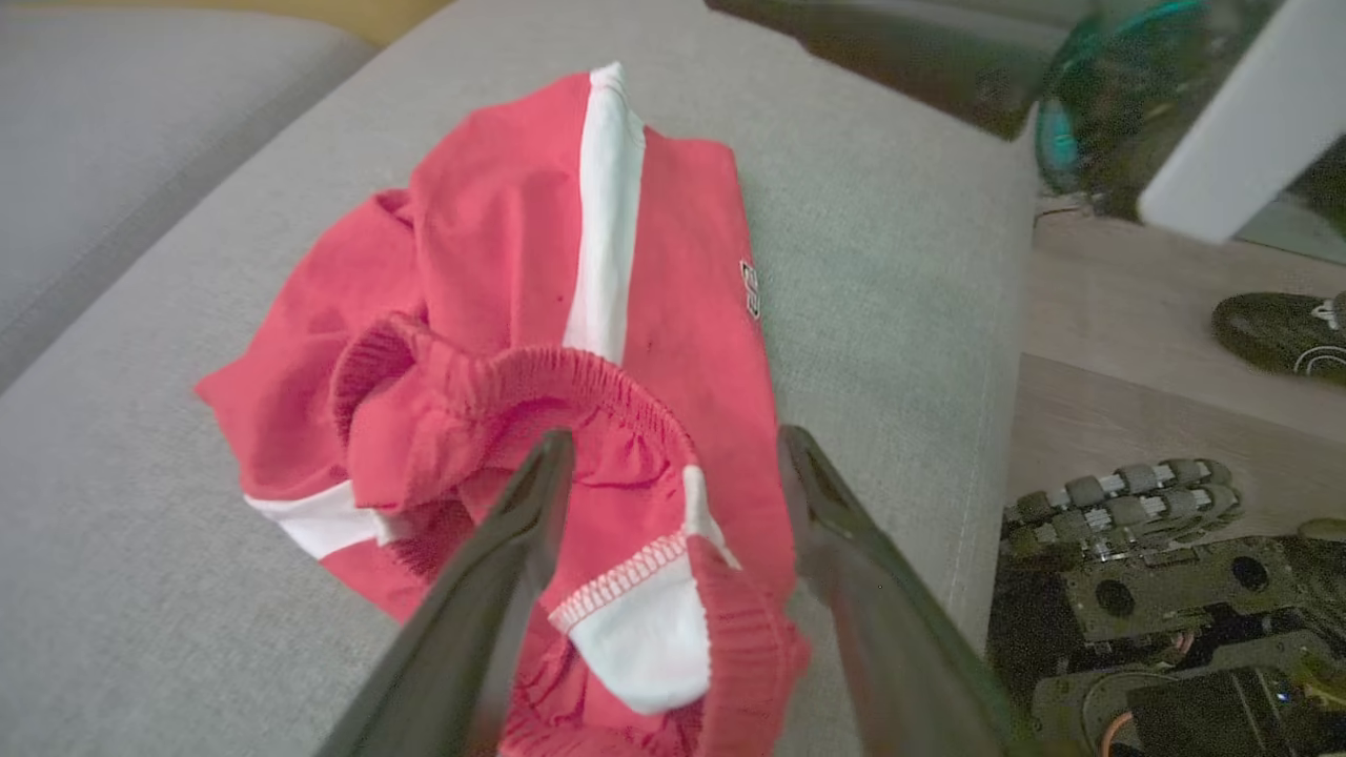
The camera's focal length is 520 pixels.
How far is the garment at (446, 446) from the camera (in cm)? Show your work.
Physical size ~ 18.4 cm
Edge pixels: (240, 477), (773, 398)
Apparent size = sqrt((773 - 240)**2 + (477 - 398)**2) = 539 px
Distance from the camera = focal length * physical size / apparent size = 520 * 18.4 / 539 = 17.8 cm
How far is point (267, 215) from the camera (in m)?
0.295
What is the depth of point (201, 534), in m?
0.192
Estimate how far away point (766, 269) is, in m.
0.243
